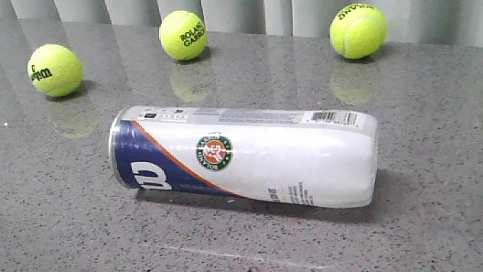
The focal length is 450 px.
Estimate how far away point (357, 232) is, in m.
0.337
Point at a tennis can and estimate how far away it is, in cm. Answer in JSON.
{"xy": [249, 157], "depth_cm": 34.0}
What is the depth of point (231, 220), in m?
0.364
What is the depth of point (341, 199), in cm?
33.4
